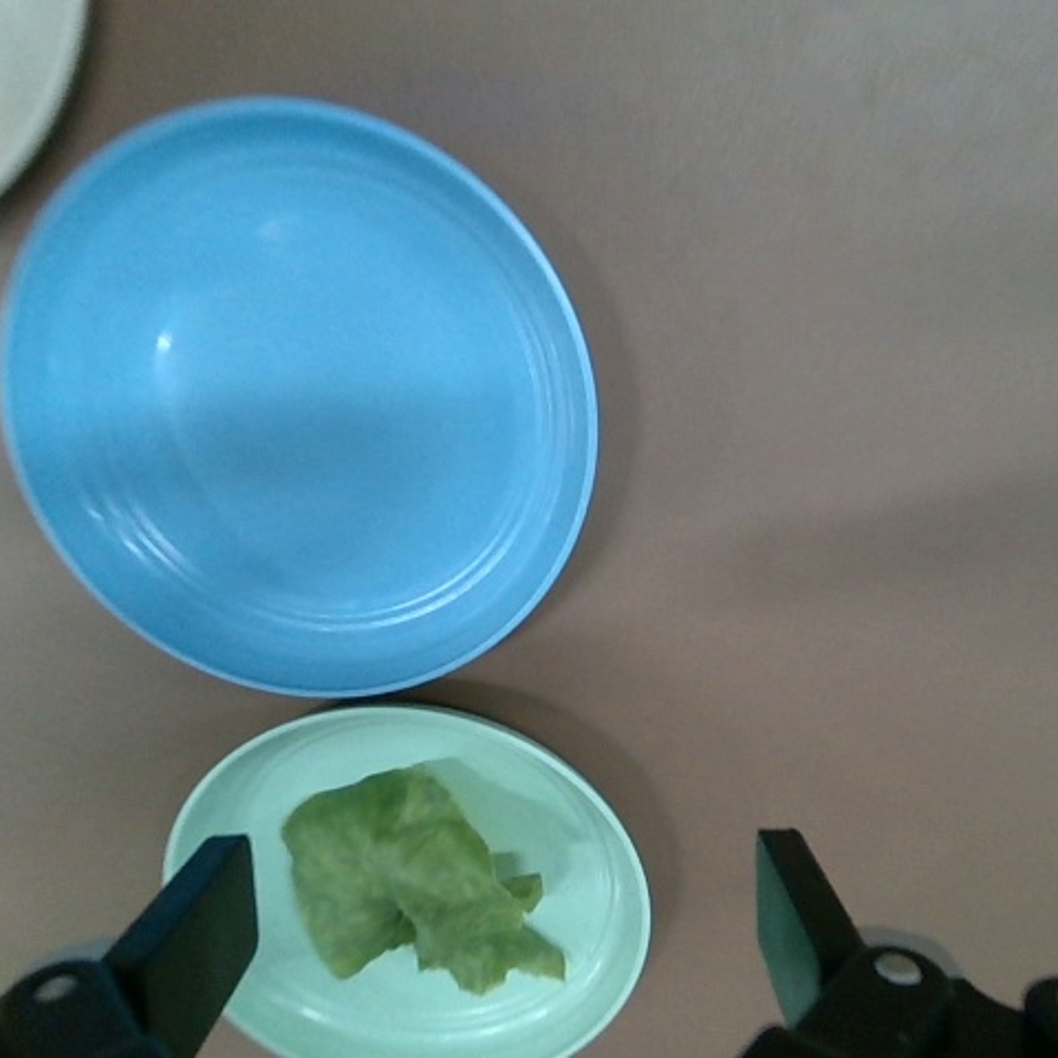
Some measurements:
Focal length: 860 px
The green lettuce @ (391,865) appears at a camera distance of 33 cm.
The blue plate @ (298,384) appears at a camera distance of 30 cm.
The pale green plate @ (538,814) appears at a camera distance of 34 cm.
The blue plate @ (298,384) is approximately 20 cm in width.
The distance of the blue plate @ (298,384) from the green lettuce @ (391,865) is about 19 cm.
